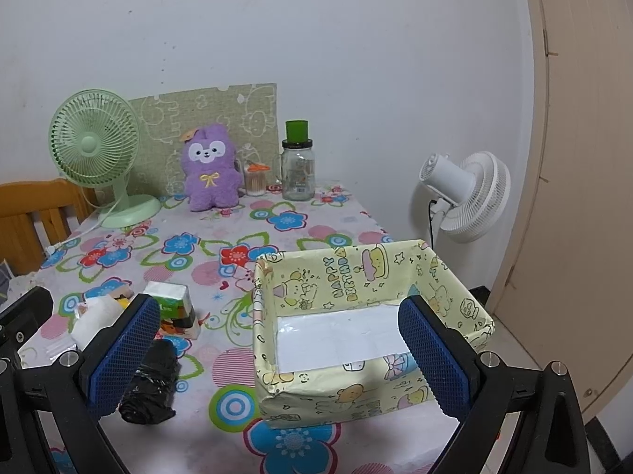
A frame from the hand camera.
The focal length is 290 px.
### Give the 3D distance separating the empty yellow patterned box at (367, 269) and the purple plush at (212, 168).
A. 6.7 inches B. 30.4 inches C. 11.1 inches D. 18.4 inches
D

### Give the 3D distance separating the black crumpled bag at (151, 384) and the green tissue pack at (172, 306).
A. 1.9 inches B. 3.6 inches
B

### Quick one: is the purple plush under 3 inches wide?
A. Yes B. No
B

### Looking at this photo, is the empty yellow patterned box or the white floor fan farther from where the picture was taken?
A. the empty yellow patterned box B. the white floor fan
B

